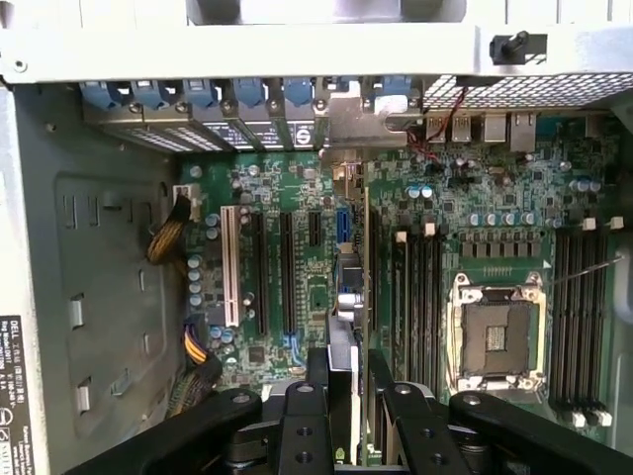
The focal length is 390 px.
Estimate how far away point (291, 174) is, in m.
0.28
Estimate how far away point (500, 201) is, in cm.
28.5
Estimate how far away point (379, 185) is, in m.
0.28
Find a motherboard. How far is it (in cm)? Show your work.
Pixel: (482, 228)
Endpoints: (187, 279), (611, 279)
Span in the image = 611 - 187 = 424 px
Actual span ~ 31.7 cm
Distance from the camera = focal length * actual span / span in the image = 390 * 31.7 / 424 = 29.2 cm
